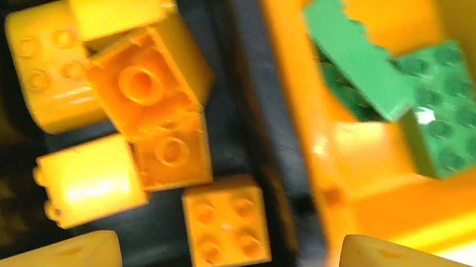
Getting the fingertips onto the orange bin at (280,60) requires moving 0.016 m to the right, 0.037 m up and 0.044 m forward.
